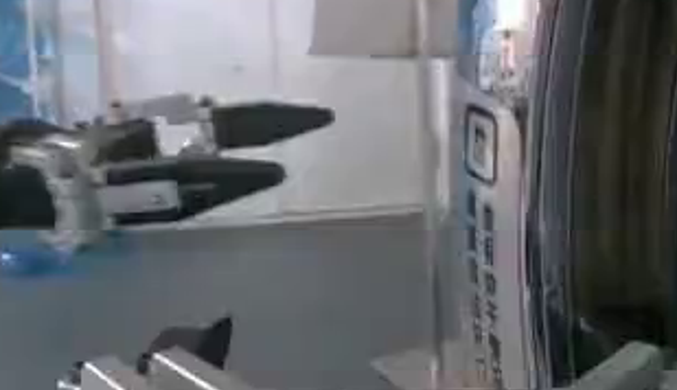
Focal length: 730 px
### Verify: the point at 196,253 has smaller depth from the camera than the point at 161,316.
no

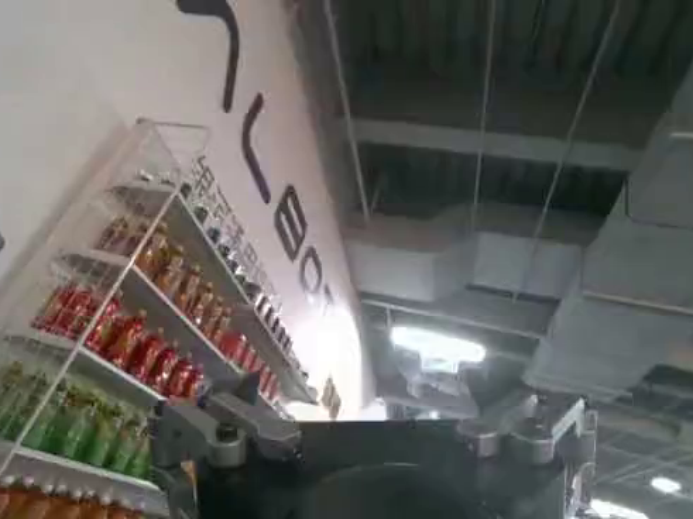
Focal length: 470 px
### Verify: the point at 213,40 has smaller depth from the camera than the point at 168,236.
no

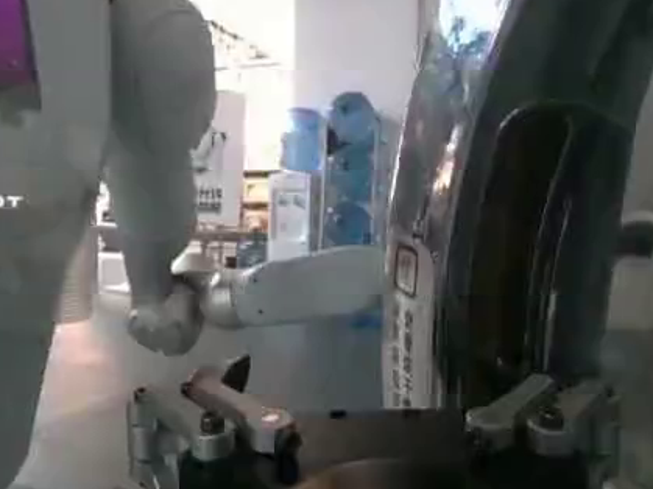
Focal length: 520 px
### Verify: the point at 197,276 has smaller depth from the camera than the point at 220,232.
yes

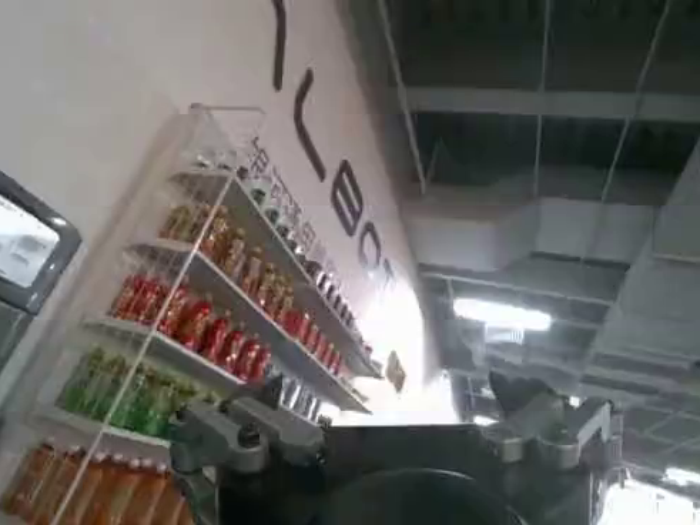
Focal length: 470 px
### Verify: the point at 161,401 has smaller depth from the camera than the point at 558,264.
yes

